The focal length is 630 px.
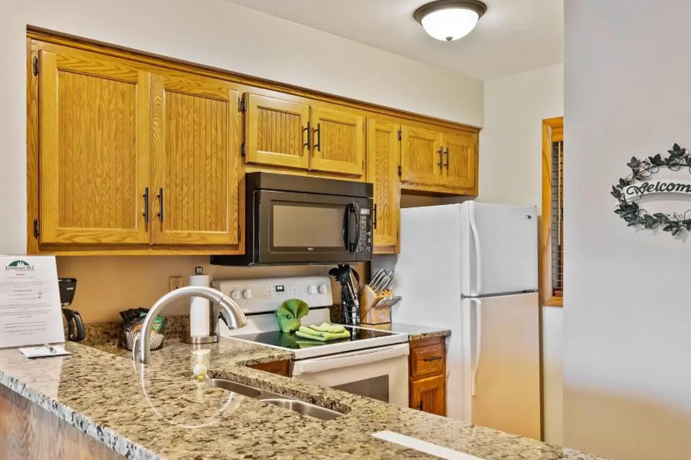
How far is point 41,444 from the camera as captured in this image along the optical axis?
53.7 inches

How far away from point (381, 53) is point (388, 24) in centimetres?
38

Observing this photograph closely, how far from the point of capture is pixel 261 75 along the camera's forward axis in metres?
2.86

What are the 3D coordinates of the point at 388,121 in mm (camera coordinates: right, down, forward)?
(226, -591, 3533)

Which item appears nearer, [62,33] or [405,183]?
[62,33]

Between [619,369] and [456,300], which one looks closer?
[619,369]

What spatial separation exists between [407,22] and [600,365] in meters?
1.73

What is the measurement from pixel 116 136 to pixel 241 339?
1.10 metres

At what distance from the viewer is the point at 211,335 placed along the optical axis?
2.84m

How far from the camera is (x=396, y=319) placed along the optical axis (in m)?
3.63

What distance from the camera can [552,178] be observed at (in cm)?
378

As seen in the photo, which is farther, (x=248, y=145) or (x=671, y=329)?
(x=248, y=145)

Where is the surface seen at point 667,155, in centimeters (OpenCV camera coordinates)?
(107, -25, 224)

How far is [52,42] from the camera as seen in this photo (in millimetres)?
2198

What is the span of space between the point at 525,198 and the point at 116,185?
2.47m

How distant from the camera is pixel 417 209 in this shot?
3563 millimetres

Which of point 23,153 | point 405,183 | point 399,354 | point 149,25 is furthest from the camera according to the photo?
point 405,183

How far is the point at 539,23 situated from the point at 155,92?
1.81m

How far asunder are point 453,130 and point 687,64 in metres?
1.81

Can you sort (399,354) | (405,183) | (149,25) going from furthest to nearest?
(405,183) → (399,354) → (149,25)

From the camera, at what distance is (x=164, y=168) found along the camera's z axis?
2.50m

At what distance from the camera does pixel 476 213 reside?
332 centimetres

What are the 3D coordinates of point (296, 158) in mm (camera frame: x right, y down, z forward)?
(-241, -341, 3037)
